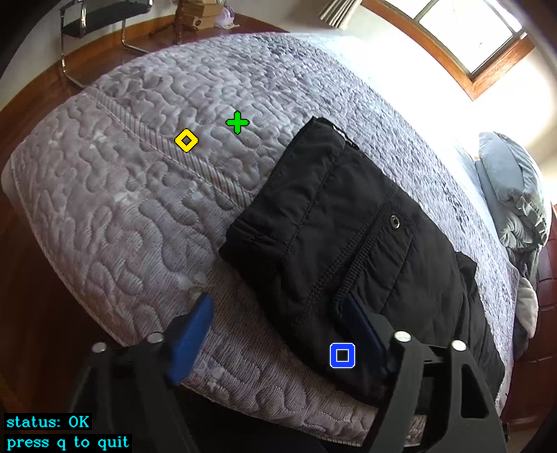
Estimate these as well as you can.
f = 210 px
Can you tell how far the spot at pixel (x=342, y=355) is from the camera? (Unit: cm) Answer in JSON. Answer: {"estimate_cm": 13.0}
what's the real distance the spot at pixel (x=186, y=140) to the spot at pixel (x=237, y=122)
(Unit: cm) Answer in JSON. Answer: {"estimate_cm": 5.6}
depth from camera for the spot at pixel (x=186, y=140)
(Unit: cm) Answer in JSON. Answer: {"estimate_cm": 17.3}
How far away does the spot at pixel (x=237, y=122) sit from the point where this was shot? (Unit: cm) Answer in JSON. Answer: {"estimate_cm": 19.4}
